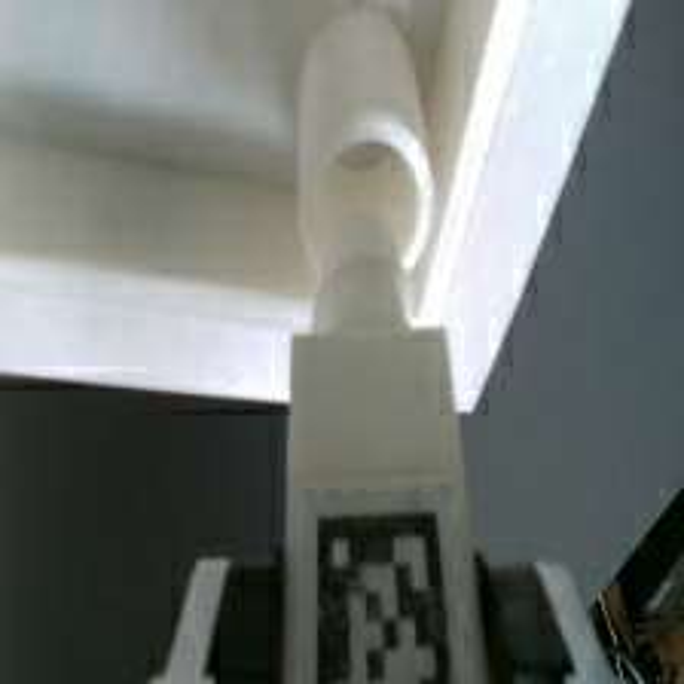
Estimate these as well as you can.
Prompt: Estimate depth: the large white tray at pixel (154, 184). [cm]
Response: 14cm

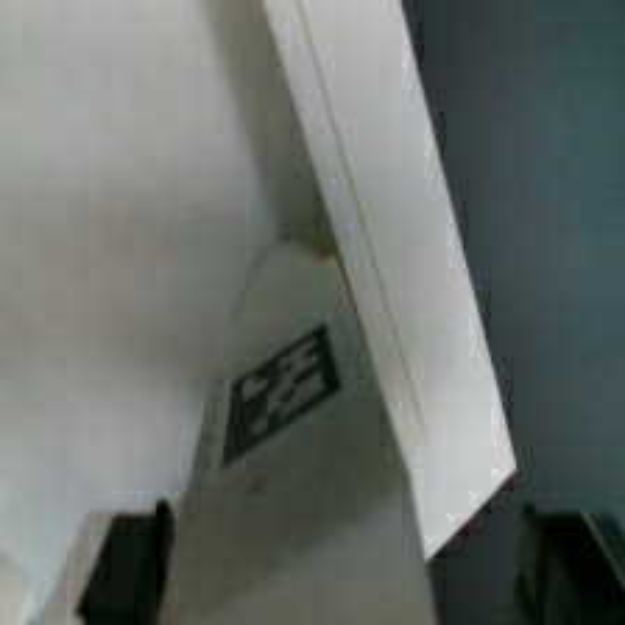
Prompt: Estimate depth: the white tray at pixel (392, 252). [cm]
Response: 11cm

